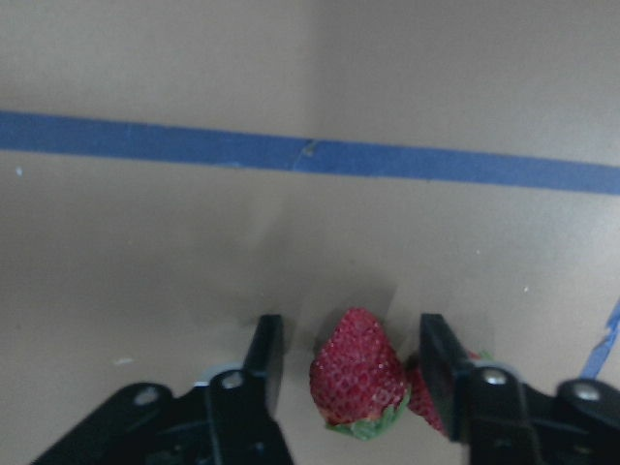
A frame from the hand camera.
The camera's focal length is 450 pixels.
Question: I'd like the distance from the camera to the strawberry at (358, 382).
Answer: 141 millimeters

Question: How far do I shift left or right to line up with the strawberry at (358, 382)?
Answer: Right 2 millimeters

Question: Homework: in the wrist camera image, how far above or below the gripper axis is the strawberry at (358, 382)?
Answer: Down 5 millimeters

